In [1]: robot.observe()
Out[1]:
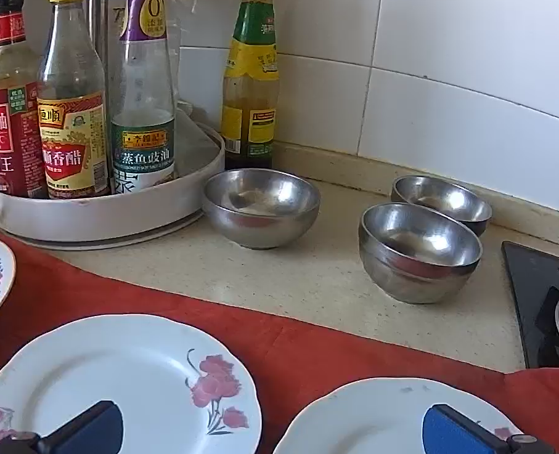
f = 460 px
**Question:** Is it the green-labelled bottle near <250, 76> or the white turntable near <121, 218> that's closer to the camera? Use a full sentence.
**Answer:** Between the white turntable near <121, 218> and the green-labelled bottle near <250, 76>, the nearer to the camera turns out to be the white turntable.

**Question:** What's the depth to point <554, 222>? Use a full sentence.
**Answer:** Point <554, 222> is at a depth of 537 millimeters.

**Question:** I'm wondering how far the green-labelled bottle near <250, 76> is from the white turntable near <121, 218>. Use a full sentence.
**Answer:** The straight-line distance between the white turntable near <121, 218> and the green-labelled bottle near <250, 76> is 228 millimeters.

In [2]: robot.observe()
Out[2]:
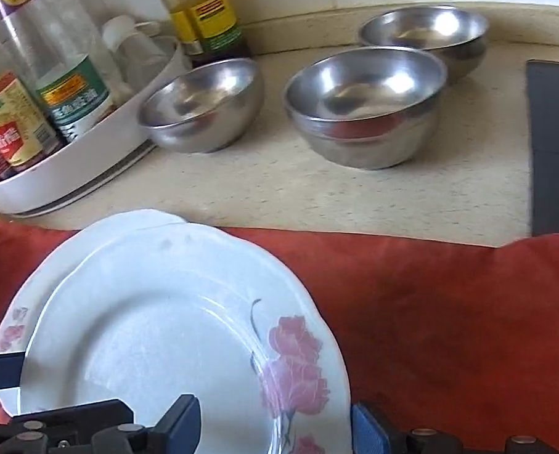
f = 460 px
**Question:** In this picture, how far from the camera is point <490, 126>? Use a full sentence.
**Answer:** The depth of point <490, 126> is 313 millimeters.

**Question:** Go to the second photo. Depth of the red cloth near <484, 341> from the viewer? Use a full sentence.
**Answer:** From where the picture was taken, the red cloth near <484, 341> is about 189 millimeters away.

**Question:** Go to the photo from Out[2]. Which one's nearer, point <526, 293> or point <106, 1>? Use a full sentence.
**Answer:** Point <526, 293> and point <106, 1> differ in depth, and the closer of them is point <526, 293>.

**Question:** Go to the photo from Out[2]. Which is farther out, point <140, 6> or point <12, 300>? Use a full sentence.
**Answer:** Checking point <140, 6> against point <12, 300>, the farther from the camera turns out to be point <140, 6>.

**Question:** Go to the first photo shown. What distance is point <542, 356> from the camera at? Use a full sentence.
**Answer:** Seen from the camera, point <542, 356> lies at a depth of 331 millimeters.

